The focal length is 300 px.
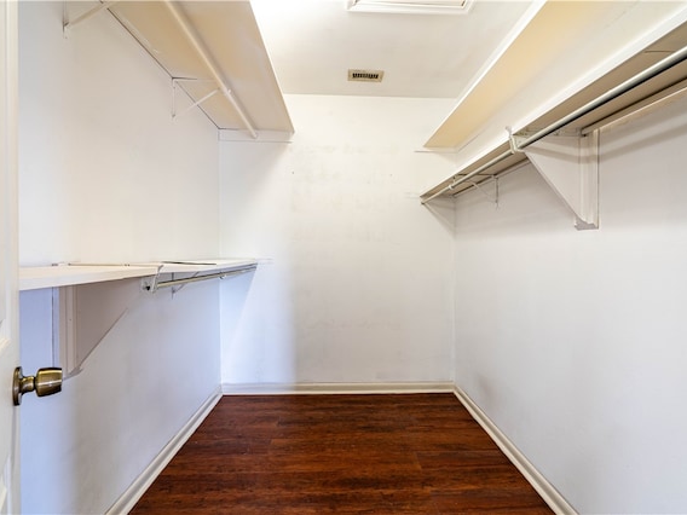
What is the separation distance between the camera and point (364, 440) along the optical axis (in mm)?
1903

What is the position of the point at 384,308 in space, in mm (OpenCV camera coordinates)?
(347, 437, 2567)

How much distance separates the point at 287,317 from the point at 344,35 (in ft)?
6.65

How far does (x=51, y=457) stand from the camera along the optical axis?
3.46 feet

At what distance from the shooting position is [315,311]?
2558 mm

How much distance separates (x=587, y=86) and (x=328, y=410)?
2.30 metres

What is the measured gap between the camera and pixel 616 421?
1.09 metres

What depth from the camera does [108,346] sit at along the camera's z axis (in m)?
1.29

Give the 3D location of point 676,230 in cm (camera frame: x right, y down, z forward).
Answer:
(101, -8, 90)

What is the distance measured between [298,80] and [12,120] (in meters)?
2.13

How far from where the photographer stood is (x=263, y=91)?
1.88 m

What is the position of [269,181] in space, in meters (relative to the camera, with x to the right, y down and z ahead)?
(-0.61, -0.62, 2.55)

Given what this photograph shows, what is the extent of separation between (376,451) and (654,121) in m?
1.97

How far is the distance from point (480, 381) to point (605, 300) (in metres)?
1.23

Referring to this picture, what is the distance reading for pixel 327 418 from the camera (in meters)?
2.15

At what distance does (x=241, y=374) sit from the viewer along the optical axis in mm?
2560

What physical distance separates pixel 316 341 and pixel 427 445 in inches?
44.0

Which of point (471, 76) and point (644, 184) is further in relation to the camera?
point (471, 76)

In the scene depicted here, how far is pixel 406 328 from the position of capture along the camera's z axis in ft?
8.44

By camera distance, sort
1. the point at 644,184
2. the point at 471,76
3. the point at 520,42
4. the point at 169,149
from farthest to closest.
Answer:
the point at 471,76, the point at 169,149, the point at 520,42, the point at 644,184

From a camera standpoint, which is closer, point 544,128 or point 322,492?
point 544,128

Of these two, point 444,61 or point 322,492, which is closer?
point 322,492

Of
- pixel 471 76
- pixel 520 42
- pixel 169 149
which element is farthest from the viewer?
pixel 471 76
